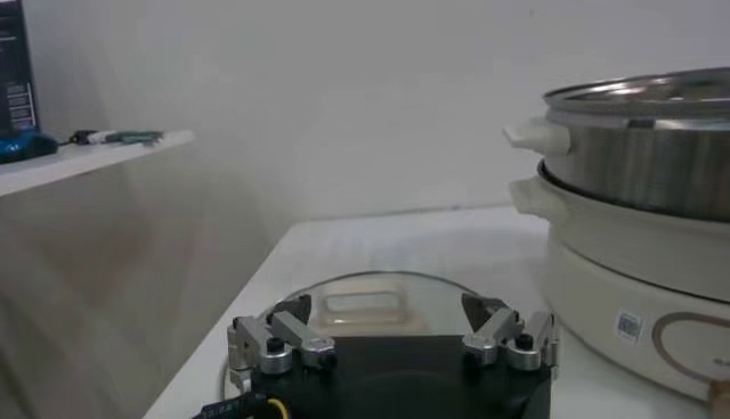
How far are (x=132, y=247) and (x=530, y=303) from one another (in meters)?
0.807

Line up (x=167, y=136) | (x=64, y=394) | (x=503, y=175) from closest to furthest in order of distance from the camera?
1. (x=167, y=136)
2. (x=503, y=175)
3. (x=64, y=394)

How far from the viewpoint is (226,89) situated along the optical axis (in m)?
0.682

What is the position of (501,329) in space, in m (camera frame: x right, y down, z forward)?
(0.058, 0.051, 0.164)

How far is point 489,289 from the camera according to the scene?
454 millimetres

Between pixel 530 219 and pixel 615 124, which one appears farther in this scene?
pixel 530 219

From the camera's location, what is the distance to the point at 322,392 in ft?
0.449

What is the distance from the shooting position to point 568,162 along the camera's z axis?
31.0 centimetres

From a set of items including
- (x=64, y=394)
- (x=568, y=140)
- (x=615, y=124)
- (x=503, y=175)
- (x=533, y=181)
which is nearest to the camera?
(x=615, y=124)

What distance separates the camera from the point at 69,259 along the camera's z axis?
844 millimetres

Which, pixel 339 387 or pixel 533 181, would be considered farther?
pixel 533 181

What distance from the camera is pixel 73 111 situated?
72.4 cm

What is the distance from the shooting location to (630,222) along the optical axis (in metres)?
0.263

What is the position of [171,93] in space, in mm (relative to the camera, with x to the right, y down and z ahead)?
(-368, -223, 694)

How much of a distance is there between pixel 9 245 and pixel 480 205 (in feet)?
3.423

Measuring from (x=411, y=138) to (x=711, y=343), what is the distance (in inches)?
20.16

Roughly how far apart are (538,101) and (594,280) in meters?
0.429

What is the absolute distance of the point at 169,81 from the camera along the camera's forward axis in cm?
68.6

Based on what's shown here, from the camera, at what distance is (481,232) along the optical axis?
1.996 feet

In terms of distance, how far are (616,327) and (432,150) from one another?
17.70 inches

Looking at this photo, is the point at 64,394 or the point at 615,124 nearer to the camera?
the point at 615,124

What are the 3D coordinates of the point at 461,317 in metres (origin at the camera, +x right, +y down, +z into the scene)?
(0.100, 0.112, 0.402)

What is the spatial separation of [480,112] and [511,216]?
19.1 centimetres
